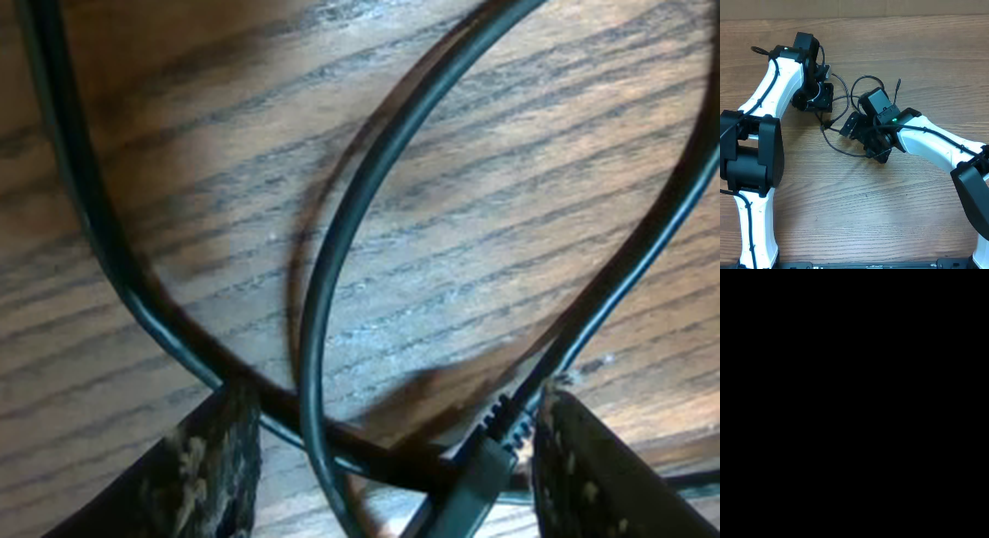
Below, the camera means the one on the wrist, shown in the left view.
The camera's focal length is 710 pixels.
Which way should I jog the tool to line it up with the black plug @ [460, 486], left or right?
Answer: right
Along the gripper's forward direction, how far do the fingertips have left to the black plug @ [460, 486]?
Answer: 0.019 m
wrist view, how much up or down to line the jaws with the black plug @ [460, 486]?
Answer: down 0.035 m
